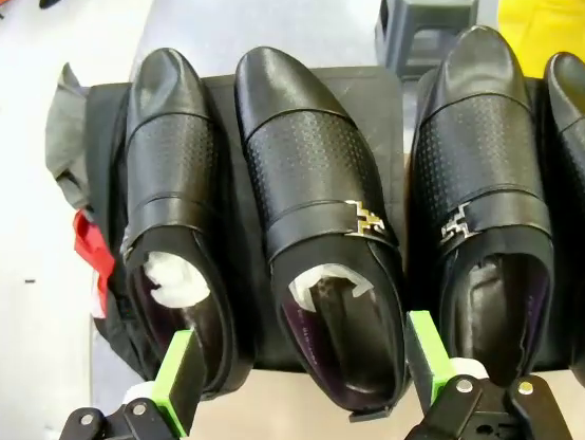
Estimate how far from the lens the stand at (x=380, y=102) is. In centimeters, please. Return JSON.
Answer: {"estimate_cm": 28.5}
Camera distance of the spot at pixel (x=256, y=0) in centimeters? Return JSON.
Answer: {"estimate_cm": 158.1}
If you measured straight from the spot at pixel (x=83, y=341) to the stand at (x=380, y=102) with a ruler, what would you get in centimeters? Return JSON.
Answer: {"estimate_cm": 158.7}
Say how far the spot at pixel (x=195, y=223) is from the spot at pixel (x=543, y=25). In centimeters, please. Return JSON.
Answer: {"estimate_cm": 49.7}
